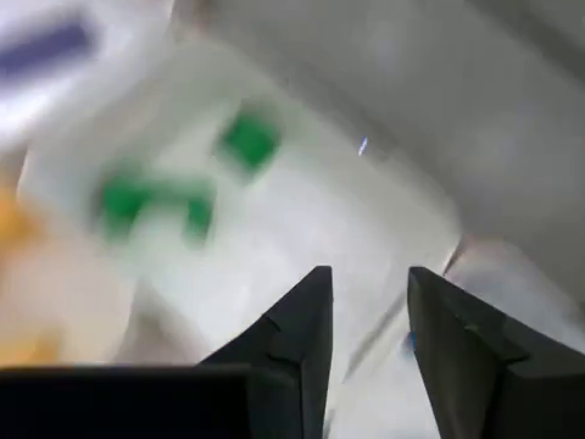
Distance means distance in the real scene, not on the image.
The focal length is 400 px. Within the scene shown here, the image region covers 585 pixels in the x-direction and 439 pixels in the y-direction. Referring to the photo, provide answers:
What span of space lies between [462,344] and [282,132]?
230 millimetres

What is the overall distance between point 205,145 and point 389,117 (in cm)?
15.3

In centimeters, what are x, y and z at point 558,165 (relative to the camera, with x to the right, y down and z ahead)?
(23.0, -4.7, 32.2)

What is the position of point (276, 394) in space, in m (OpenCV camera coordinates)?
(-0.002, 0.021, 0.048)

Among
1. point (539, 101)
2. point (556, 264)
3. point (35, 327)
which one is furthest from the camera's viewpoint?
point (539, 101)

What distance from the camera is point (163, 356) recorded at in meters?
0.254

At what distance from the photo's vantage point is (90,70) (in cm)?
30.7

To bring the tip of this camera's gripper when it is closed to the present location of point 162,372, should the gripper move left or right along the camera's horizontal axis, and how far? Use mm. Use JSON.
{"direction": "left", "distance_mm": 31}

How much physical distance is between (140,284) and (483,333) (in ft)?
0.798

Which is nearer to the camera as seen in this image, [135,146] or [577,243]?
[135,146]

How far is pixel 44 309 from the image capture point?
263 millimetres

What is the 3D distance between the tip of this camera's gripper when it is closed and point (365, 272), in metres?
0.173

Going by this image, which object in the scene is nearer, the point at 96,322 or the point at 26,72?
the point at 96,322

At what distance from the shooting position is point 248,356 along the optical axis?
0.201 ft

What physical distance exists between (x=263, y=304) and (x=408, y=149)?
0.561 feet

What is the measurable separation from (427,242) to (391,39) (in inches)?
8.08

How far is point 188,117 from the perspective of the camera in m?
0.288

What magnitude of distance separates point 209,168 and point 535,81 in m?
0.305

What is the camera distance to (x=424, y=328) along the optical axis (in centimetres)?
8.7

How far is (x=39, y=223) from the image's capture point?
27.5 cm

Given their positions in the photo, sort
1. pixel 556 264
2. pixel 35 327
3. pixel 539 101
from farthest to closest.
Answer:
pixel 539 101, pixel 556 264, pixel 35 327

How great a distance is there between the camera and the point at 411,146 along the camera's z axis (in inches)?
12.68

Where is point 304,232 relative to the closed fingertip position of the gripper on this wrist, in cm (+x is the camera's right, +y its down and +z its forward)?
(-1.1, -0.9, 17.5)

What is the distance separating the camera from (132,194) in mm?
278

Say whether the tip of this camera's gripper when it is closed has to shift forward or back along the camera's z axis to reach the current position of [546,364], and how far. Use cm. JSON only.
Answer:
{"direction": "back", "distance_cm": 5.3}

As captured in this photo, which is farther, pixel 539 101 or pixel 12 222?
pixel 539 101

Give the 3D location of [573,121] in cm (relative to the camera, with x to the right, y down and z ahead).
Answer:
(25.5, -8.9, 33.7)
